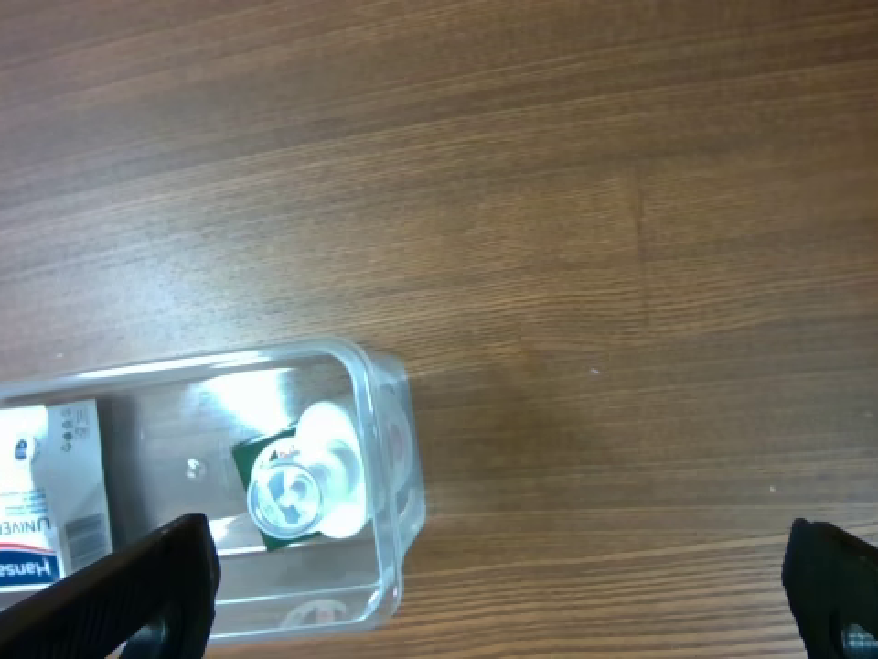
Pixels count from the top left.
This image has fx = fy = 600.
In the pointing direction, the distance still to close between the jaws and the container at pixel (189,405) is 24.7 centimetres.
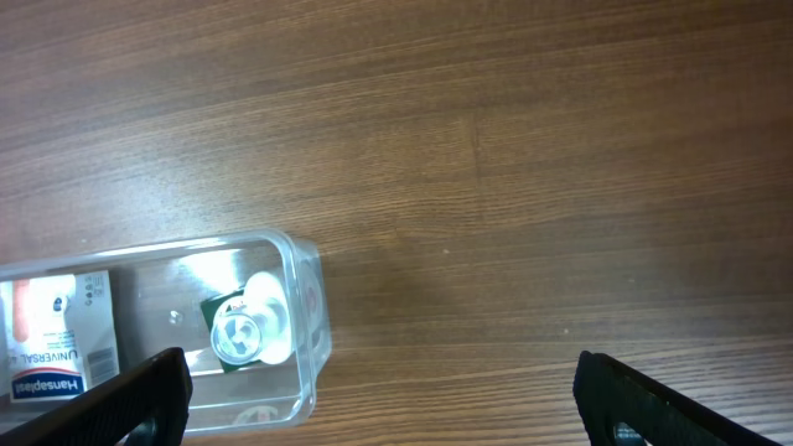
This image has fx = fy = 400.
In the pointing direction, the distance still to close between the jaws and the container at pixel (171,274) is 24.7 centimetres.
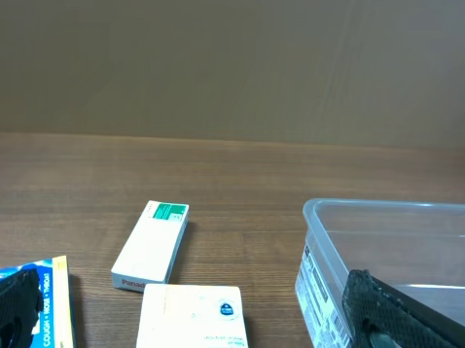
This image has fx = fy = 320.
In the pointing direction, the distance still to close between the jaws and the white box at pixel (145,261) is 16.2 centimetres.
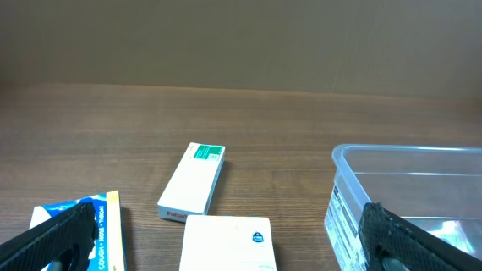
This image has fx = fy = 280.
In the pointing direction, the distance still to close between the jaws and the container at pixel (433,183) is 16.6 centimetres.
